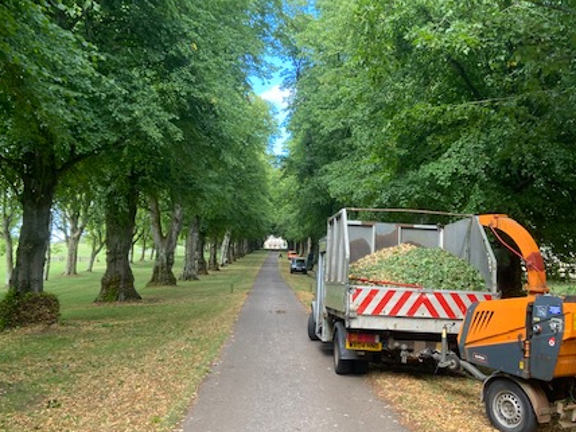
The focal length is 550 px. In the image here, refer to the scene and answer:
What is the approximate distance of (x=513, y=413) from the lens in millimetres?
5682

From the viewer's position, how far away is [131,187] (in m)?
20.4

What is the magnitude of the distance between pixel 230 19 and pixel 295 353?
9841 mm

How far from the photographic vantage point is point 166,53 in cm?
1273

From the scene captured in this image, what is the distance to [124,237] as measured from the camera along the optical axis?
2296cm

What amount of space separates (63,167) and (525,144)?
10954 millimetres

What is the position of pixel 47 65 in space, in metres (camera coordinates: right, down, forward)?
(-3.86, -2.43, 8.98)

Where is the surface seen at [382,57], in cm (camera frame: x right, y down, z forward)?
(165, -274, 944)

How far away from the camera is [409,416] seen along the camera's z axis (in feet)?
20.8

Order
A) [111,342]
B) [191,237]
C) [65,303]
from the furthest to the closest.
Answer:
1. [191,237]
2. [65,303]
3. [111,342]

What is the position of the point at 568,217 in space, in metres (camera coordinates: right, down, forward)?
(6.71, 0.03, 12.84)

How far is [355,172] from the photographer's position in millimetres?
18775

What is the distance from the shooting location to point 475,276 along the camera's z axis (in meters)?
8.72

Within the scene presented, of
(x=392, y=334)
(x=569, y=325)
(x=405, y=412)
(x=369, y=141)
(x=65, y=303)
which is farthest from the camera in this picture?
(x=65, y=303)

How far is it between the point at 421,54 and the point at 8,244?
101 feet

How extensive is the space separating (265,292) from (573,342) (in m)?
21.4

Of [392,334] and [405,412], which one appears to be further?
[392,334]

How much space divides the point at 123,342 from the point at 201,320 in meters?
3.84

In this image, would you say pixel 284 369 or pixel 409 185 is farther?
pixel 409 185

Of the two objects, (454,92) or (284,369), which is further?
(454,92)

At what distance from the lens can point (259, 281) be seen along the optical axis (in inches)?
1343

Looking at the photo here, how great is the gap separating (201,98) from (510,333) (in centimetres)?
937

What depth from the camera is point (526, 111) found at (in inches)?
366
